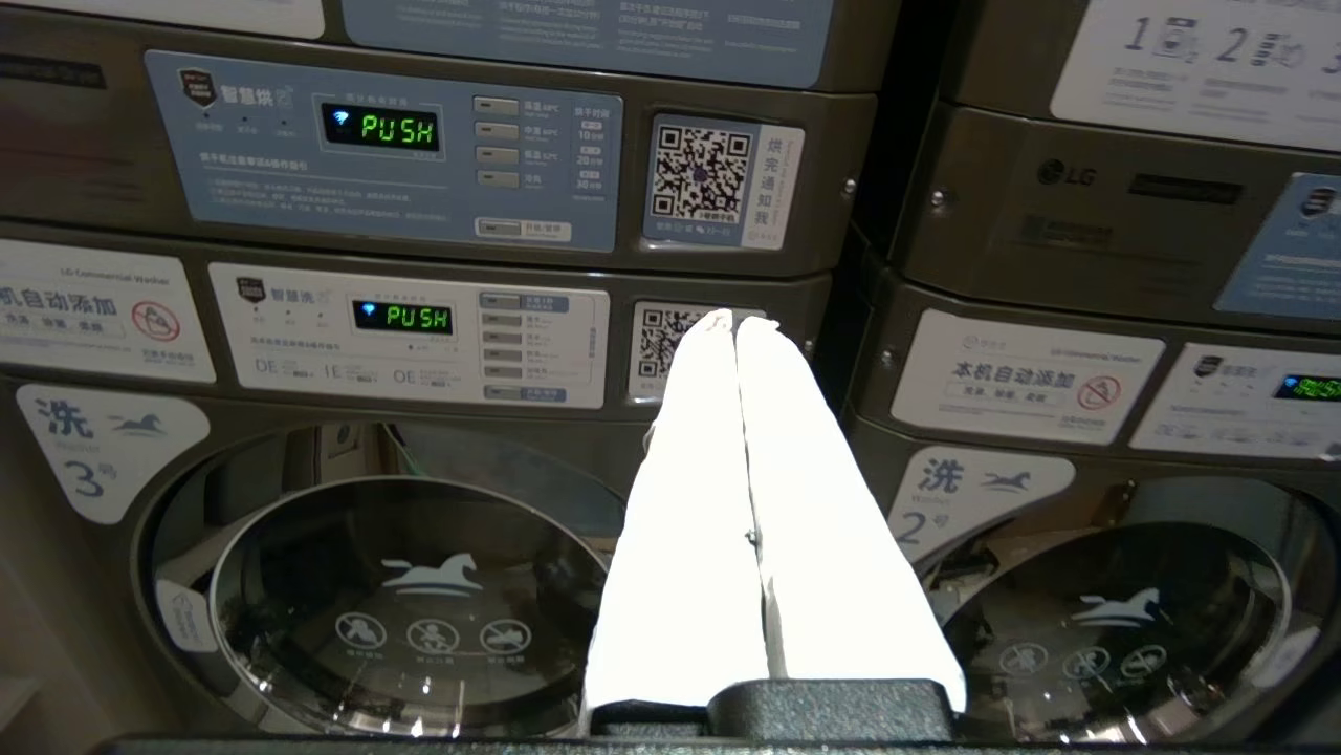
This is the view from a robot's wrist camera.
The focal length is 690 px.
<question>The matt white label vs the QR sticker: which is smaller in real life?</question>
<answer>the QR sticker</answer>
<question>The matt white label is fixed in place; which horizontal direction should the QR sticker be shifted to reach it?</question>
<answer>right</answer>
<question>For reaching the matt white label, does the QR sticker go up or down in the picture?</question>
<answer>down</answer>
